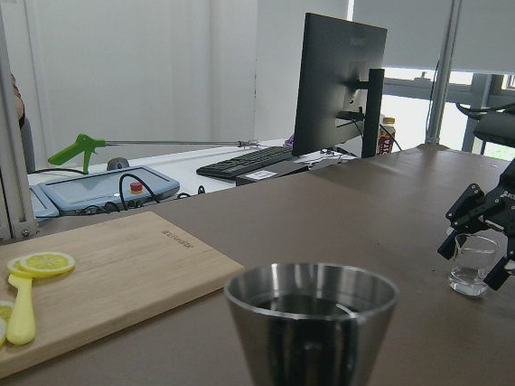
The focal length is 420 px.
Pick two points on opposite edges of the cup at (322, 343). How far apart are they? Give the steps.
Actual size ≈ 3.7 cm
Edge pixels: (241, 343), (380, 343)
Size in the image = 380 - 241 = 139 px
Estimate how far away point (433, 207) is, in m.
0.80
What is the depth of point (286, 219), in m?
0.72
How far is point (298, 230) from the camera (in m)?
0.68
